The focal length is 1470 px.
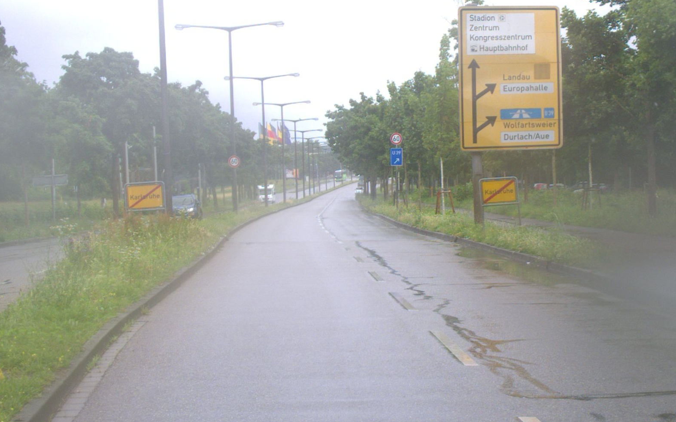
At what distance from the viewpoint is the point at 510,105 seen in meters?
43.6

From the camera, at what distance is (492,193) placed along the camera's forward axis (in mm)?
38586

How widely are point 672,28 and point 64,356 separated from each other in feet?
81.9

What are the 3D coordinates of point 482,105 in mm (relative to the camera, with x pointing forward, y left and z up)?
(43774, -4287, 3121)

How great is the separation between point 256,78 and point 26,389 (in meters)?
27.9

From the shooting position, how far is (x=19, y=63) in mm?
54292

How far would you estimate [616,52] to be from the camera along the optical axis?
46.1 metres

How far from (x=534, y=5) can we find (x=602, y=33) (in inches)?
111

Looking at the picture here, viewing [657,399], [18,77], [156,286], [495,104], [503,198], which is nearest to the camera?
[657,399]

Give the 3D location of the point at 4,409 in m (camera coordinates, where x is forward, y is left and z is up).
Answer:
(8.86, 2.01, -1.19)

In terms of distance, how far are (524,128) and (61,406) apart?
34.7 m

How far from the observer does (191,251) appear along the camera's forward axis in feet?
94.3

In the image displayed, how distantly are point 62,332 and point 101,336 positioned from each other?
0.48 m

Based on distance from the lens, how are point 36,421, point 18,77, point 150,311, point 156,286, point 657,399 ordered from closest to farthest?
point 36,421 → point 657,399 → point 150,311 → point 156,286 → point 18,77

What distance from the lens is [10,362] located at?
1122 cm

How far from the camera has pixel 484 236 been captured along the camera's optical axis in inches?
1539

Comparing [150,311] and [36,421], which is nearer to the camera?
[36,421]

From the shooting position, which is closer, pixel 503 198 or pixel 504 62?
pixel 503 198

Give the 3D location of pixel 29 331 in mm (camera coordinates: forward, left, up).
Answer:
(13468, 2830, -1097)

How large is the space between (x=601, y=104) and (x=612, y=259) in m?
21.3

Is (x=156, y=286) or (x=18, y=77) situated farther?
(x=18, y=77)

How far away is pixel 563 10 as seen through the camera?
4371 centimetres

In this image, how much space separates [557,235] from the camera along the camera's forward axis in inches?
1168
